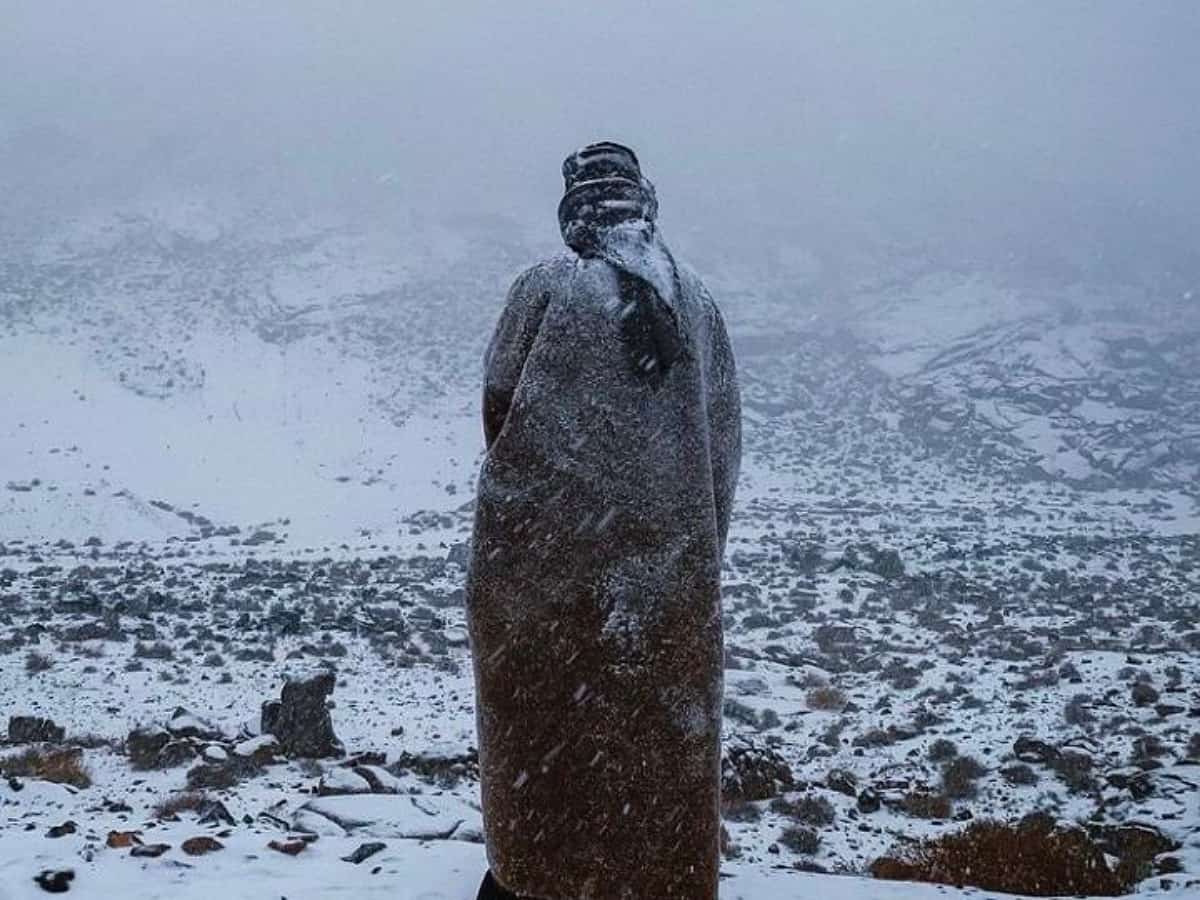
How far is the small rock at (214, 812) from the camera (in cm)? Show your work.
Edges: (193, 810), (232, 816)
Real span ≈ 21.2 cm
Span in the image = √((232 - 193)² + (816 - 810)²) = 39 px
Focal length ≈ 940 px
Depth = focal length · real span / span in the image = 940 · 21.2 / 39 = 511.0 cm
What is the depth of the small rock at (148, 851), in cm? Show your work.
Edges: (130, 850), (170, 849)
Real span ≈ 15.9 cm
Span in the image = √((170 - 130)² + (850 - 849)²) = 40 px
Depth = focal length · real span / span in the image = 940 · 15.9 / 40 = 373.6 cm
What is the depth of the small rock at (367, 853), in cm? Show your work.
Edges: (345, 861), (382, 841)
Real span ≈ 17.1 cm
Span in the image = √((382 - 345)² + (861 - 841)²) = 42 px
Depth = focal length · real span / span in the image = 940 · 17.1 / 42 = 382.7 cm
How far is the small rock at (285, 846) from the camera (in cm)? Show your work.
Edges: (267, 846), (307, 846)
Real span ≈ 16.6 cm
Span in the image = 307 - 267 = 40 px
Depth = focal length · real span / span in the image = 940 · 16.6 / 40 = 390.1 cm
